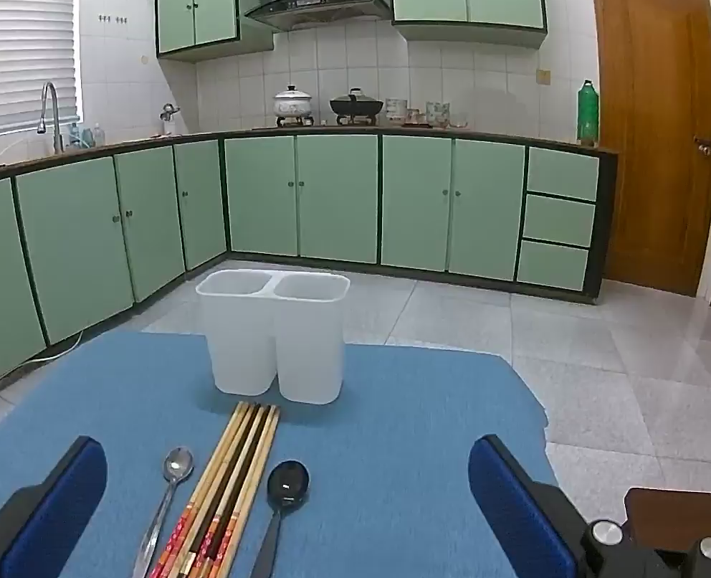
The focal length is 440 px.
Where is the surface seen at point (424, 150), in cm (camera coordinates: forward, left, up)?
(204.4, -34.7, 66.5)

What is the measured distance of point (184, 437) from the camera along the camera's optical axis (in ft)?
1.250

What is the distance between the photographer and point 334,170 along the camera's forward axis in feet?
7.272

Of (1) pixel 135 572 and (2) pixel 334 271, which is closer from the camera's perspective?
(1) pixel 135 572

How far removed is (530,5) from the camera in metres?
1.689

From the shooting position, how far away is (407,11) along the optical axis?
6.175 ft

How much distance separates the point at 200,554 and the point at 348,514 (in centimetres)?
11.8

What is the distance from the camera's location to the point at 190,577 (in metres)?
0.235

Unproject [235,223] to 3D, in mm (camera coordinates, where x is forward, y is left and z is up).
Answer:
(2501, 698, 392)

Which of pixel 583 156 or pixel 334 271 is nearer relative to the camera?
pixel 583 156

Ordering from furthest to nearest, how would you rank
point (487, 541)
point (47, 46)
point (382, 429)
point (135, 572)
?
point (47, 46)
point (382, 429)
point (487, 541)
point (135, 572)

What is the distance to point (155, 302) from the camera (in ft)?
6.364

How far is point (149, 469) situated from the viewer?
0.334 metres

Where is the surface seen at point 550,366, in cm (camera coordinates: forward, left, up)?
(149.2, -72.5, -26.8)

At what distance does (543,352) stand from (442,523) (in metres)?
1.452

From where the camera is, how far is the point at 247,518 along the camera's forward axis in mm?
298

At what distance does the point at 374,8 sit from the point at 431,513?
2.447 m

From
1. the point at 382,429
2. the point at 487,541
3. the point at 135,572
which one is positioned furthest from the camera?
the point at 382,429

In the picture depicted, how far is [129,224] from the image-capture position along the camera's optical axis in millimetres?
1706

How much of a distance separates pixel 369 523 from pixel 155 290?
6.199 feet

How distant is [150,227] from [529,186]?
5.849ft

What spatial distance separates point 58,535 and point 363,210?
7.345ft
